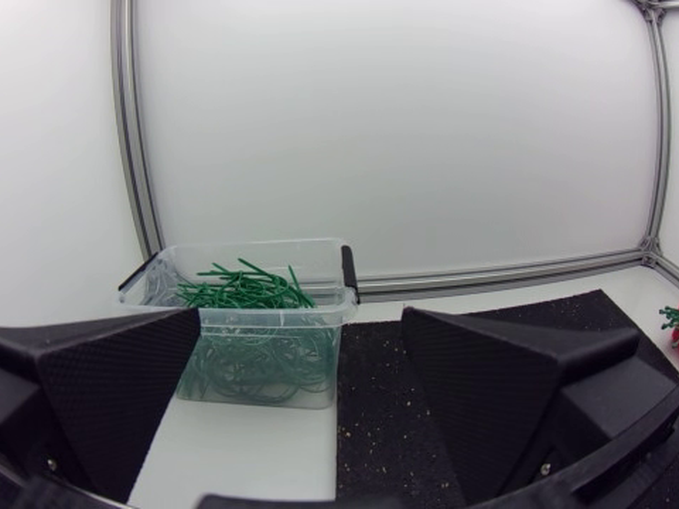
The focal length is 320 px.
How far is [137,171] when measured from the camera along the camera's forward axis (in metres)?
0.50

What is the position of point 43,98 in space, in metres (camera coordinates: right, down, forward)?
(-0.414, -0.217, 0.265)

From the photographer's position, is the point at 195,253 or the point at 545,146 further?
the point at 545,146

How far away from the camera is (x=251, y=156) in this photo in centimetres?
55.4

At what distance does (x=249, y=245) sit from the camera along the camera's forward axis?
1.512ft

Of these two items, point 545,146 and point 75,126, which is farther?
point 545,146

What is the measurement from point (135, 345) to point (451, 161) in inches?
23.73

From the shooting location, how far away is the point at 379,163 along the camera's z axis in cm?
56.7

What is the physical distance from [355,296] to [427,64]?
1.449 feet

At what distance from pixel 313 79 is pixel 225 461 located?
1.948 feet

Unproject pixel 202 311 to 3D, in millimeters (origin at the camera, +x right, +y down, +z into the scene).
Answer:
(-136, 60, 299)

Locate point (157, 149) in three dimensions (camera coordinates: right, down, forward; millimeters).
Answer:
(-357, -207, 536)

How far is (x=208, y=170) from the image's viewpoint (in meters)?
0.56

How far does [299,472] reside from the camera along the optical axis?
0.30m

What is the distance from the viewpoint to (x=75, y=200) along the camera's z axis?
37.1cm

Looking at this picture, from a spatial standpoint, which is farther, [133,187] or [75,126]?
[133,187]

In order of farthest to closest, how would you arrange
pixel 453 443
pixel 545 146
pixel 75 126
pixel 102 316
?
pixel 545 146
pixel 102 316
pixel 75 126
pixel 453 443

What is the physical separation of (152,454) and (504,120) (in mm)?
792

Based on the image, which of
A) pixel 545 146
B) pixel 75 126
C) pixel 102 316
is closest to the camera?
pixel 75 126

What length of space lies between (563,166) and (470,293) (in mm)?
359

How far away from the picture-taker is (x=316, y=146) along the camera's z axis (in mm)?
551

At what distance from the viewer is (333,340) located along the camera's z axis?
0.33 meters
